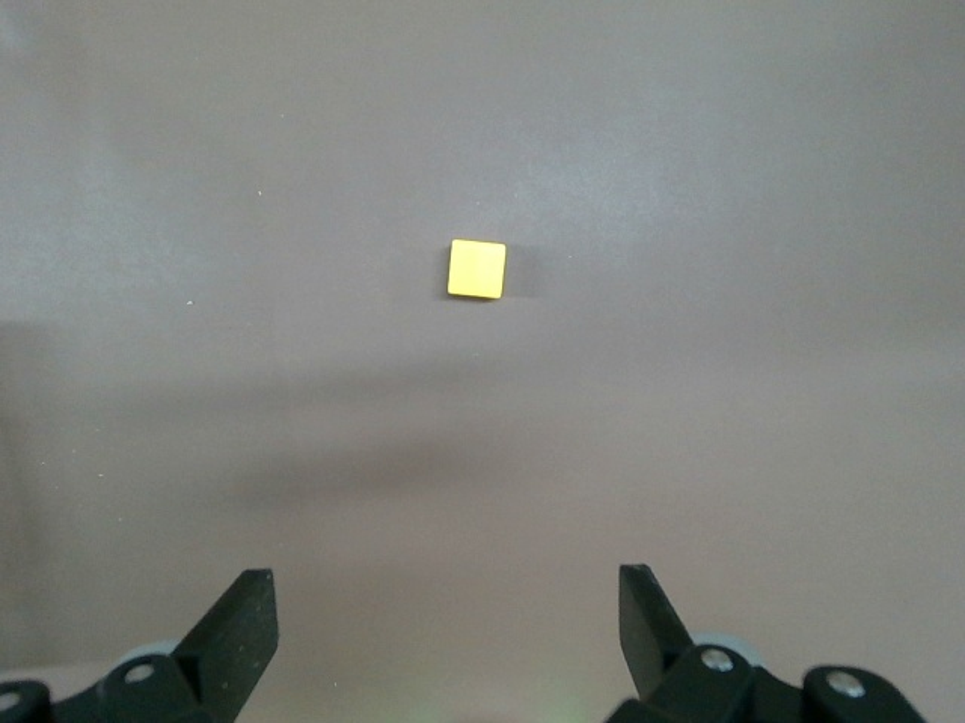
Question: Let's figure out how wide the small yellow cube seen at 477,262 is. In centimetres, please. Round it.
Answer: Around 5 cm.

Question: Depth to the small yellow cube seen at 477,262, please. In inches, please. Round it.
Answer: Around 22 in.

